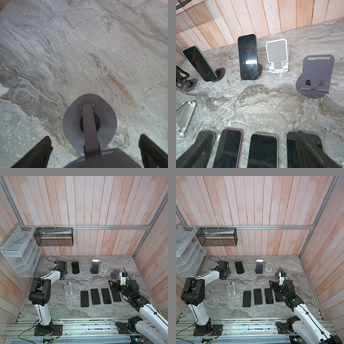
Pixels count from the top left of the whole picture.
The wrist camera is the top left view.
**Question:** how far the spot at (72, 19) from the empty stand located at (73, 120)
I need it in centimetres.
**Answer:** 19.3 cm

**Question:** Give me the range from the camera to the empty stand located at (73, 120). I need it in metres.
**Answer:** 0.155 m

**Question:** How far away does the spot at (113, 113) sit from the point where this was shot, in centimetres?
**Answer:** 15.1 cm

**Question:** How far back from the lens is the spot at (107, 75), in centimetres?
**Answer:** 16.9 cm

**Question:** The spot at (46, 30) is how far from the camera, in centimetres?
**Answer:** 20.7 cm

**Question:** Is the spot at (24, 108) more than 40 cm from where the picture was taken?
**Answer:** no

